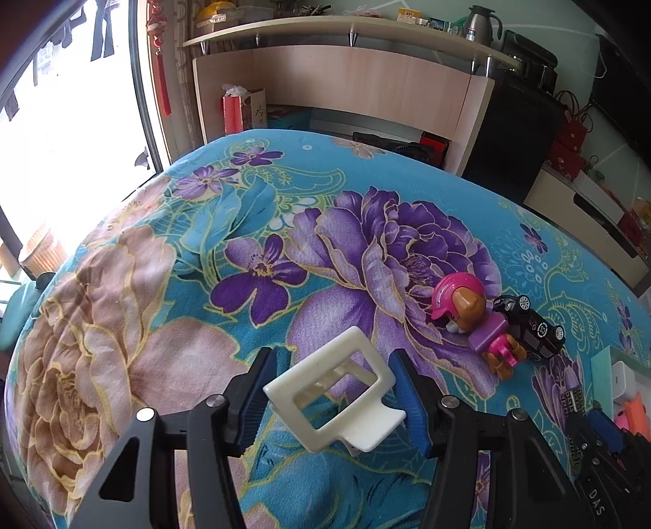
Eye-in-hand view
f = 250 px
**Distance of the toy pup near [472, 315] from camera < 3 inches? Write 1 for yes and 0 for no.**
0

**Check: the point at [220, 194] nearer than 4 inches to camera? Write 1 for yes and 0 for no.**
0

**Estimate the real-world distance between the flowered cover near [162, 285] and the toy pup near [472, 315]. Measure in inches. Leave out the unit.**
8.1

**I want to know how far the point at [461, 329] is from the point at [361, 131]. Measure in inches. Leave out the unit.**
59.9

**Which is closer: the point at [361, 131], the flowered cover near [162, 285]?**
flowered cover near [162, 285]

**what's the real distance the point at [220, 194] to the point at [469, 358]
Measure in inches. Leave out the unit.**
10.3

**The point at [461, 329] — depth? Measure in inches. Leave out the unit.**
5.8

